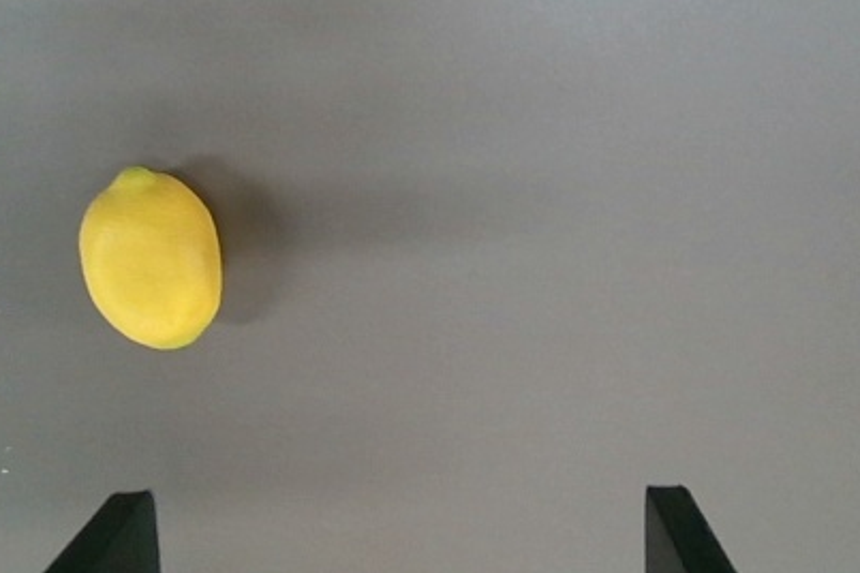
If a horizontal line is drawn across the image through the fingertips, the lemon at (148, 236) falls above it.
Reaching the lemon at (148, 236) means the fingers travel 5.0 inches to the left, 0.8 inches up and 8.5 inches forward.
